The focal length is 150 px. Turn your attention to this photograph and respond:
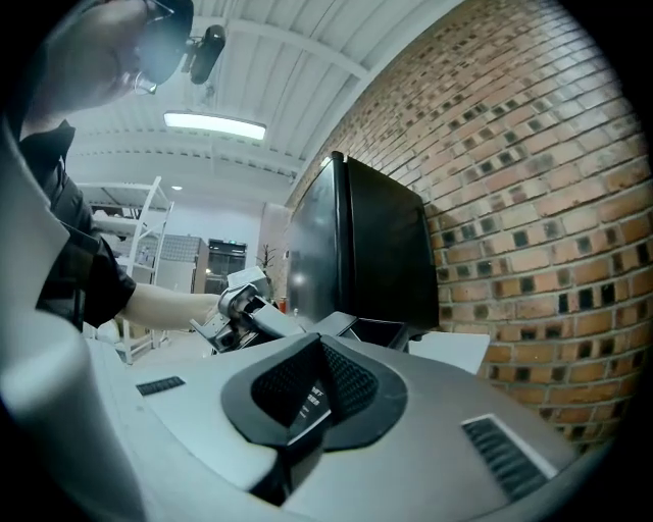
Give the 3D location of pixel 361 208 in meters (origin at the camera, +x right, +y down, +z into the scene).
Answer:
(0.085, -0.119, 0.347)

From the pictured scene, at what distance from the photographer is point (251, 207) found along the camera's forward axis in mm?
5177

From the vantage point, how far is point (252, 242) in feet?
17.18

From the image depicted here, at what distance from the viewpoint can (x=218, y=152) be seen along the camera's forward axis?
1.86 metres

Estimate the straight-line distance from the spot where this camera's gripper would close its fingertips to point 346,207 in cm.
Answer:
28.6

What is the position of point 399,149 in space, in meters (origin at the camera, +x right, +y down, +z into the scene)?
(0.375, -0.556, 0.639)

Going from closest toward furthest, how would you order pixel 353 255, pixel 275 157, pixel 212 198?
pixel 353 255
pixel 275 157
pixel 212 198

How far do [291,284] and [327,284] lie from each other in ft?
0.91

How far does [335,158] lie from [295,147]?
2.25 m

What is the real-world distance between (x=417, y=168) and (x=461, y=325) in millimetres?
632

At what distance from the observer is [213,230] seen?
4.67 metres

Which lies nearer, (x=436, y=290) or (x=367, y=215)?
(x=367, y=215)

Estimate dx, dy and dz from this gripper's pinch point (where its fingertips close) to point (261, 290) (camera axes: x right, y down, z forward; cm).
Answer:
(-10.3, 0.1, 14.6)

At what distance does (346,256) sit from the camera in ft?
1.00

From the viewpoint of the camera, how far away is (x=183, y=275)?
89.11 inches

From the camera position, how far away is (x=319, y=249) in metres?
0.36

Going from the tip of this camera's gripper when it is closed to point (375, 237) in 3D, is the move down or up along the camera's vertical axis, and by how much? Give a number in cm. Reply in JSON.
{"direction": "up", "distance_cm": 10.5}

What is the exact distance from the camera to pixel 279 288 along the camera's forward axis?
2471 millimetres

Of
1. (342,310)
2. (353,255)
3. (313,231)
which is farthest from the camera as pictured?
(313,231)

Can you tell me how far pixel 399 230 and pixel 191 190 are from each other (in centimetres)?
659.1

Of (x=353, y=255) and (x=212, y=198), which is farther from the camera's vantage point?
(x=212, y=198)

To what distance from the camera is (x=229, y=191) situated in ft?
8.15

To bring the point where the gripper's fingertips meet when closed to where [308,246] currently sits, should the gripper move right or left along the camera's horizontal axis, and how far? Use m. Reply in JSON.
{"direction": "left", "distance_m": 0.040}

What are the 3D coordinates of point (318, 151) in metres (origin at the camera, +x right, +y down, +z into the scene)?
(-0.078, -1.274, 1.605)

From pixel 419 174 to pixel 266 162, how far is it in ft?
7.75

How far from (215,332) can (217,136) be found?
2.89 metres

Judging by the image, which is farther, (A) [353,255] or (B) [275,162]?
(B) [275,162]
